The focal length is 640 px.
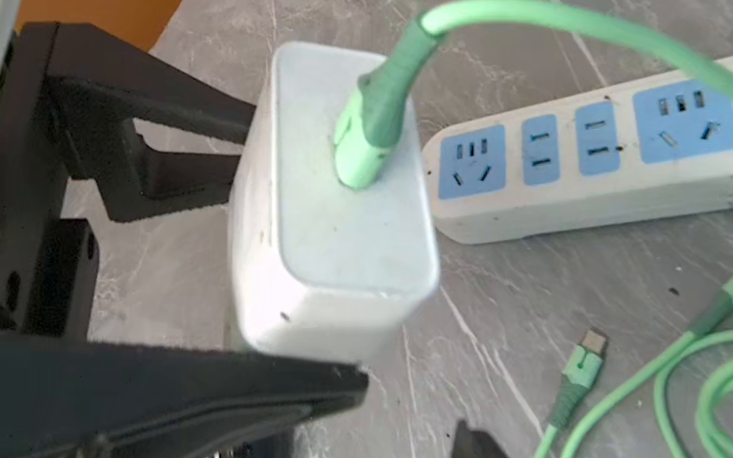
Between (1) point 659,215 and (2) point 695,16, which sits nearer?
(1) point 659,215

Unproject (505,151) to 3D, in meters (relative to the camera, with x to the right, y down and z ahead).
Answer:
(0.063, -0.036, 0.309)

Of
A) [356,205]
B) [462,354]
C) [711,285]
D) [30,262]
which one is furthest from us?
[462,354]

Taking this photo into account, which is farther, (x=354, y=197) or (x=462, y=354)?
(x=462, y=354)

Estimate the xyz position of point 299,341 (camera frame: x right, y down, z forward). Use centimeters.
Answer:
(-1.4, 2.0, 13.0)

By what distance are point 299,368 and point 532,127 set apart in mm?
205

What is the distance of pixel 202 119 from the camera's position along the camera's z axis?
160mm

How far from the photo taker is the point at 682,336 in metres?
0.269

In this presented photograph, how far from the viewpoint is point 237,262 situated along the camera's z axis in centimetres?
13.5

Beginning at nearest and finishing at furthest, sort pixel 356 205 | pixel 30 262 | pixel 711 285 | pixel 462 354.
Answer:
1. pixel 356 205
2. pixel 30 262
3. pixel 711 285
4. pixel 462 354

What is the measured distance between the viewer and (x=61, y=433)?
0.113 m

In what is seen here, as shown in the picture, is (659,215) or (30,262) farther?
(659,215)

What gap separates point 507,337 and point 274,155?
209 mm

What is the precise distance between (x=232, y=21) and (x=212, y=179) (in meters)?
0.412

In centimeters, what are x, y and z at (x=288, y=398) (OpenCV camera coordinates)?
(-1.7, 3.1, 13.7)

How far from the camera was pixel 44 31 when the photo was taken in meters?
0.149

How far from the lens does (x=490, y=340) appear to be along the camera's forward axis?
310 mm

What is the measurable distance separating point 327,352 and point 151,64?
81 millimetres

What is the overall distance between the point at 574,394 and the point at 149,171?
0.189 m

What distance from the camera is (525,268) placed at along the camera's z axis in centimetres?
31.4

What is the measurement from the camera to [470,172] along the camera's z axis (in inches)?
12.41

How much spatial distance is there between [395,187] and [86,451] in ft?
0.219

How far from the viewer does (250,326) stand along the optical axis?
0.425ft
